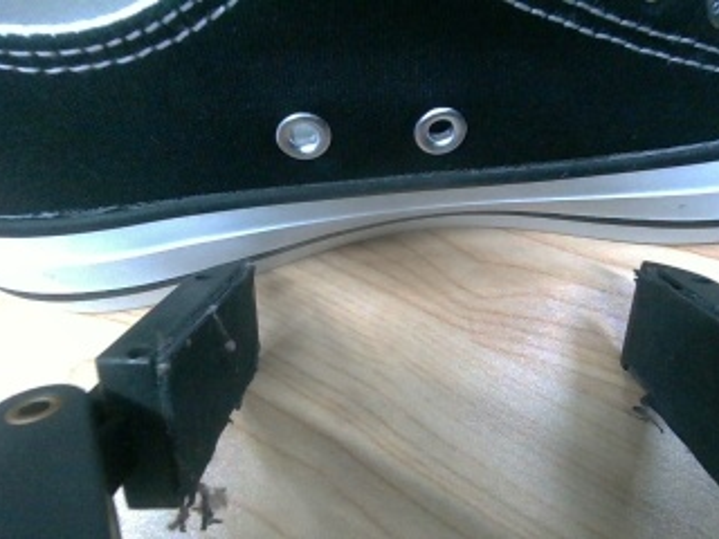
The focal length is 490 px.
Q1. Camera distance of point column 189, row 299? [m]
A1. It's roughly 0.083 m from the lens.

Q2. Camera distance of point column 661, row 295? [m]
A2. It's roughly 0.085 m from the lens.

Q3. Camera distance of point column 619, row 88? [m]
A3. It's roughly 0.087 m from the lens.

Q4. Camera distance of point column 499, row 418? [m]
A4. It's roughly 0.126 m from the lens.

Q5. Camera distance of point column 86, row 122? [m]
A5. It's roughly 0.091 m from the lens.

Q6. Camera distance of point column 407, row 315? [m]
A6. It's roughly 0.138 m from the lens.

